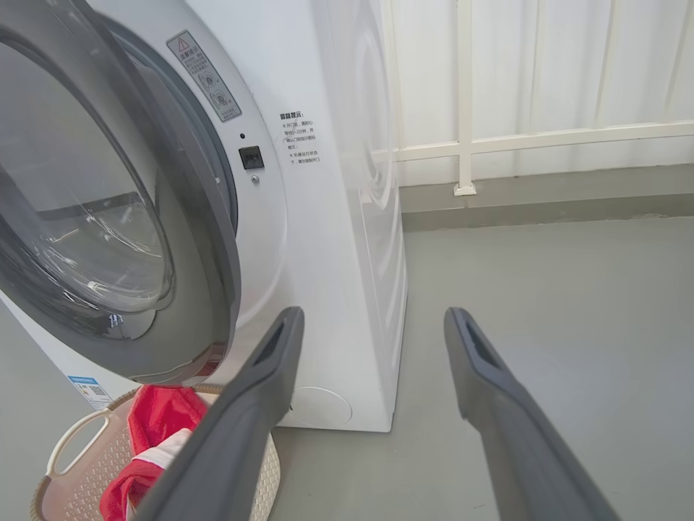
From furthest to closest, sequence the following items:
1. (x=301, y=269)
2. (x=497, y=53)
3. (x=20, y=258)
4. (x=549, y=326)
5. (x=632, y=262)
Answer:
(x=497, y=53)
(x=632, y=262)
(x=549, y=326)
(x=20, y=258)
(x=301, y=269)

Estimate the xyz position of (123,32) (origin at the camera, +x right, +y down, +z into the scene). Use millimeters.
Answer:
(-198, -201, 307)

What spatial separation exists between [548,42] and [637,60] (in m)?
0.234

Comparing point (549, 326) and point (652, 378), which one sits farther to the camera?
point (549, 326)

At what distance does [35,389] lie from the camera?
771mm

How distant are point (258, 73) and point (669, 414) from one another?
0.672 meters

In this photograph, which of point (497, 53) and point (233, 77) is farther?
point (497, 53)

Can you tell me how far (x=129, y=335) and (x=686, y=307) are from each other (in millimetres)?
921

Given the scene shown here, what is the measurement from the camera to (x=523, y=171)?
3.523 ft

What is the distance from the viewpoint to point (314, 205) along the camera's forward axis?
33.9cm

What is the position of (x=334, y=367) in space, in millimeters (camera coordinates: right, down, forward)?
(-16, 135, 452)

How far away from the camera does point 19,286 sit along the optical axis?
452 mm

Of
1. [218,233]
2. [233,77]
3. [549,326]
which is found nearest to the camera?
[218,233]

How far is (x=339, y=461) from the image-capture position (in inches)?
20.36

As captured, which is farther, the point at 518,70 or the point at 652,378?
the point at 518,70

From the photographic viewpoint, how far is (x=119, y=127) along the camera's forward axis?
0.748 ft

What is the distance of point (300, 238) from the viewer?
1.185 feet

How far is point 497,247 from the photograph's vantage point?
0.924 m

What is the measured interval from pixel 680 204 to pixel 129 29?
121.3 centimetres

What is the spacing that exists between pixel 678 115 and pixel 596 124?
0.680ft

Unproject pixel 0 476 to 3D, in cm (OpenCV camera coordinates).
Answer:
(-60.4, 37.7, 60.0)

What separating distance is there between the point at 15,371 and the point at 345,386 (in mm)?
874

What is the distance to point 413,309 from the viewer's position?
771 millimetres
